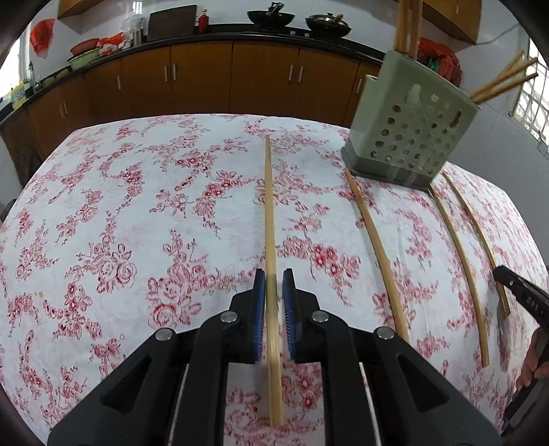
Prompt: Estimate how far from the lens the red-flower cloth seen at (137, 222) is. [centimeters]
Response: 14.2 cm

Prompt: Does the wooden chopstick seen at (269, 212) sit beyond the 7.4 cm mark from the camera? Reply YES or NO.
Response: YES

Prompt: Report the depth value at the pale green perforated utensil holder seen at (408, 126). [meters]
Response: 0.164 m

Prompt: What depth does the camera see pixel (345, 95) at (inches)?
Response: 43.8 in

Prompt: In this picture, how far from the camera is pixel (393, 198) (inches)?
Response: 8.0 in

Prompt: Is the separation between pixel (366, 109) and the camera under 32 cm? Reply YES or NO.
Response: YES

